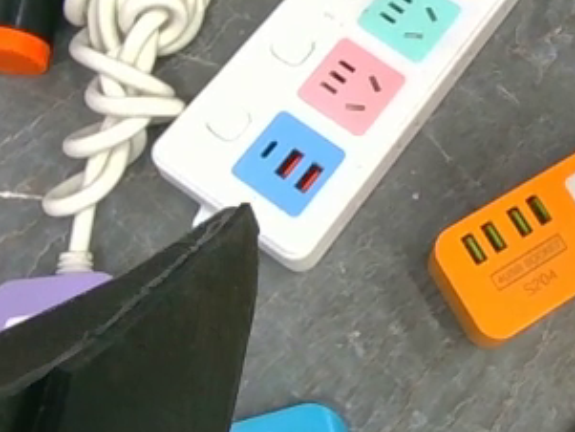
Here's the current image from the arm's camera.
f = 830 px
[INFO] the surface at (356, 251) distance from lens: 36.0 cm
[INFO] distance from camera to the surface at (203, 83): 38.7 cm
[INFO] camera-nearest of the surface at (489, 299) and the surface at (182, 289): the surface at (182, 289)
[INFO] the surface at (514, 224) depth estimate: 32.4 cm
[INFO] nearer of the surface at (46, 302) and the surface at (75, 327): the surface at (75, 327)
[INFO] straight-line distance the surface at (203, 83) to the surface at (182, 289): 28.3 cm
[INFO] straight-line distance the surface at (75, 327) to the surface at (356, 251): 26.6 cm
